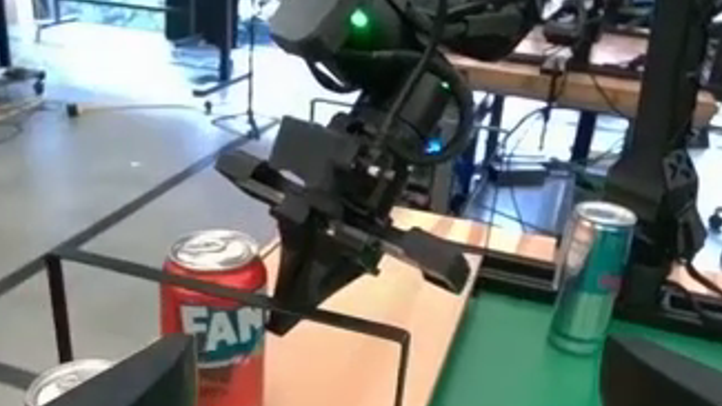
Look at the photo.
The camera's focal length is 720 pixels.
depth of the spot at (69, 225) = 2.50 m
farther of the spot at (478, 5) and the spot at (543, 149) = the spot at (543, 149)
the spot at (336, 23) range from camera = 0.42 m
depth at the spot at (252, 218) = 2.73 m
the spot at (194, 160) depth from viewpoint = 3.23 m
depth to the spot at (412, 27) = 0.45 m
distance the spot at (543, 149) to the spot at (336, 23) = 2.94 m
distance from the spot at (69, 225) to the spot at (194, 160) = 0.83 m
